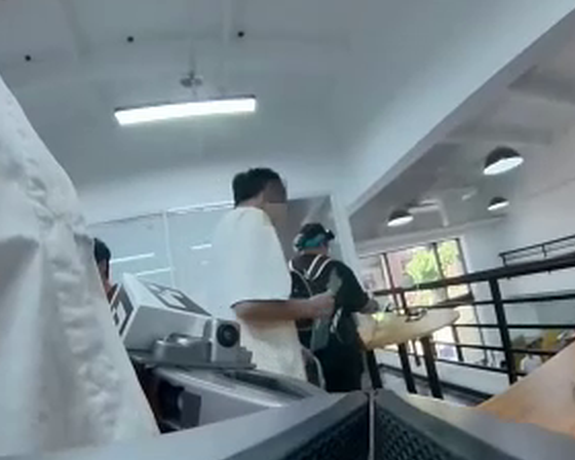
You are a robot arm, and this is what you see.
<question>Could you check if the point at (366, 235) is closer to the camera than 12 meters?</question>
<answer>Yes</answer>
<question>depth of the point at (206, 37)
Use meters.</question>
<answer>Approx. 2.95 meters</answer>
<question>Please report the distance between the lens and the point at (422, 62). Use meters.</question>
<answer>Approx. 2.22 meters</answer>
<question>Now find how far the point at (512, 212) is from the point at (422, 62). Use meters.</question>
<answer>Approx. 5.80 meters</answer>
